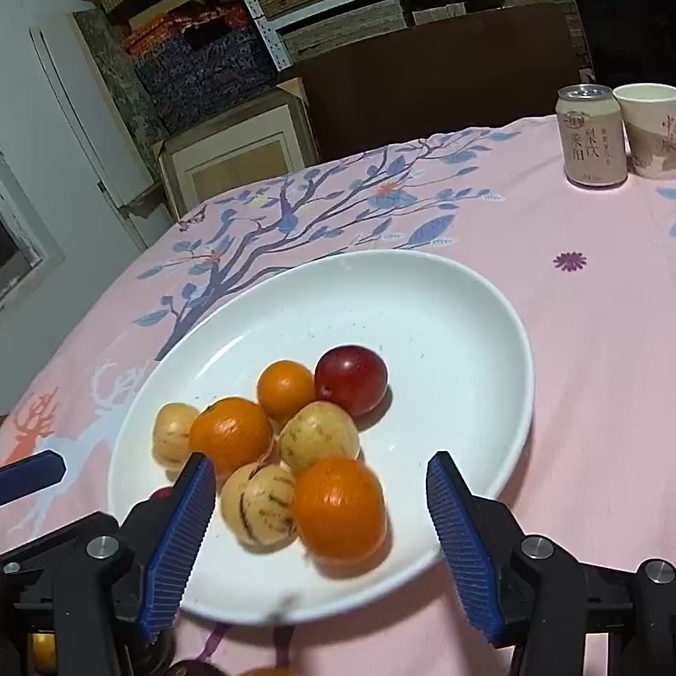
Question: Which way would a fan aimed from the paper cup at the orange at (338,506) push the air, left or right as seen by the camera?
Answer: left

Question: Measured horizontally, which side edge of the photo is a longer distance from the paper cup: right or left?
Answer: left

Question: Which side edge of the image is the plate at (450,336) close to, left or right?
Answer: right

